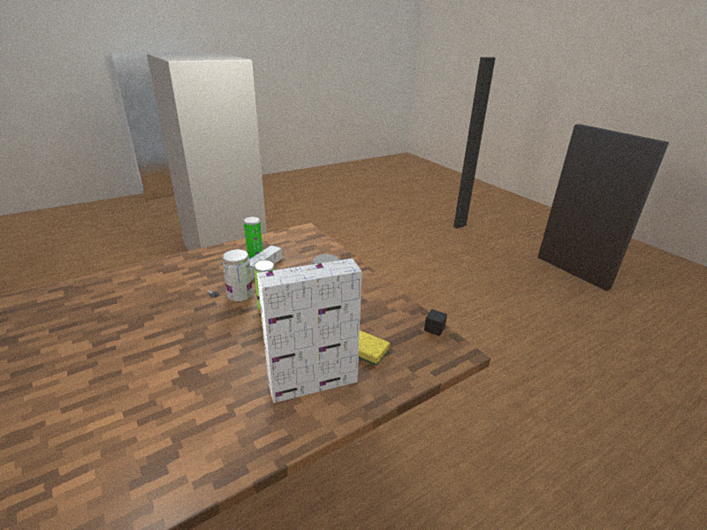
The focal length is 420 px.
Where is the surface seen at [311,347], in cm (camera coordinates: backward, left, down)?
(-83.6, 8.3, 16.4)

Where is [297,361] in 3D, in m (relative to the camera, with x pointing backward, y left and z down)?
(-0.841, 0.112, 0.193)

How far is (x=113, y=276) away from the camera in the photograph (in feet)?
4.195

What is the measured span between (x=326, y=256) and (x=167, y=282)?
49.3 cm

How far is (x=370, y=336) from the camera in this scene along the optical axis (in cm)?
102.6

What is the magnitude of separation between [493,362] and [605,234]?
3.780ft

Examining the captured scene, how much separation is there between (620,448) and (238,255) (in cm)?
159.3

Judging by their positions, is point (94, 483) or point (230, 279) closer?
point (94, 483)

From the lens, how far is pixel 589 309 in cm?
240.5

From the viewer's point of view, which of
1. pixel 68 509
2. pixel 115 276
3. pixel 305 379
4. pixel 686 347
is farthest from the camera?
pixel 686 347

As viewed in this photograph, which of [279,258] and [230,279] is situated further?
[279,258]

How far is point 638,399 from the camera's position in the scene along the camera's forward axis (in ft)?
5.998

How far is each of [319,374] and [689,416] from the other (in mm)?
1760

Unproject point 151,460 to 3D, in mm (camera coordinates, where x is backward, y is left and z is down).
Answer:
(-754, 361, 350)

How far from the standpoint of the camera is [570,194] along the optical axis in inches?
102.71

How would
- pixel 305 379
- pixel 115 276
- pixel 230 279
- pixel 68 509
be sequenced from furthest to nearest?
pixel 115 276
pixel 230 279
pixel 305 379
pixel 68 509

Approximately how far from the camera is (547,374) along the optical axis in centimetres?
194.4

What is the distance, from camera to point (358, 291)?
80.9 centimetres

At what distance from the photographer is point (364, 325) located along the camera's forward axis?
3.626 feet

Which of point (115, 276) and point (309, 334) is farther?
point (115, 276)

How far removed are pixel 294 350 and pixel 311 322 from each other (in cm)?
6.9

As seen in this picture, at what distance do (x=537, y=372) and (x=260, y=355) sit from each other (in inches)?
57.91

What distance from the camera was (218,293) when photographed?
1.210 m
